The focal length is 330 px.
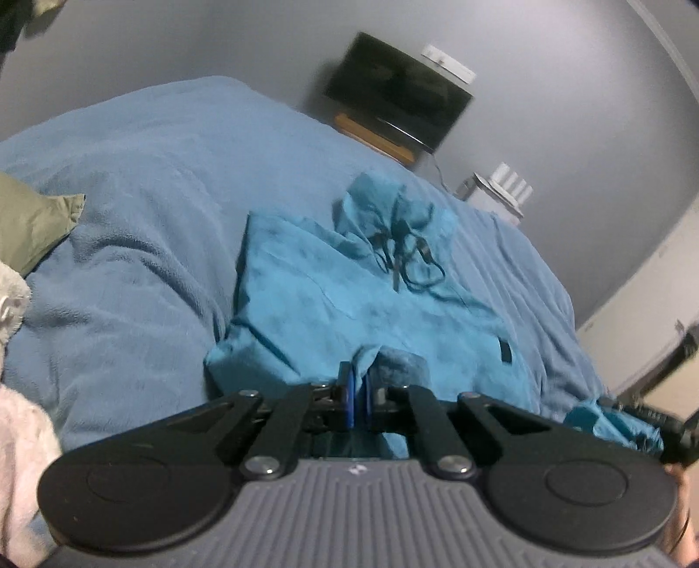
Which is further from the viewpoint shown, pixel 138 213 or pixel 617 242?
pixel 617 242

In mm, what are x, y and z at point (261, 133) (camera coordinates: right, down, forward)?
(-258, -431, 789)

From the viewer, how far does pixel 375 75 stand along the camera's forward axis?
1572mm

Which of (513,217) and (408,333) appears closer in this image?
(408,333)

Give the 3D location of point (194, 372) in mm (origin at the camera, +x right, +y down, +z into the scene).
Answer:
(-150, 75, 270)

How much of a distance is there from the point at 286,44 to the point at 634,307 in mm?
3326

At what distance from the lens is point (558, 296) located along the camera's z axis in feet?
3.311

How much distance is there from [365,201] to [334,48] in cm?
163.0

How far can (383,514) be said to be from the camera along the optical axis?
0.047 m

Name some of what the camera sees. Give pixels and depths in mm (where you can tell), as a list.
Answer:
- blue bedspread [131,219]: 328 mm
- dark screen [398,92]: 1620 mm
- teal hooded jacket [332,297]: 496 mm
- olive pillow [31,227]
- white router [507,184]: 1942 mm

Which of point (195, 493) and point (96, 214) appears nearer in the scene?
point (195, 493)

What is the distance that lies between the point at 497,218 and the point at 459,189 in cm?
83.9

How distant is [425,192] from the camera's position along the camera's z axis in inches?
43.47

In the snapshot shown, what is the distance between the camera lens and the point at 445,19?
55.56 inches

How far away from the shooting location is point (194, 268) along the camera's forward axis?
0.373 meters

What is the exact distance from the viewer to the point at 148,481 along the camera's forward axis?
0.152ft

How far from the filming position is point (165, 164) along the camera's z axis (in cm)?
43.4

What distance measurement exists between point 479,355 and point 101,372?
0.582 m
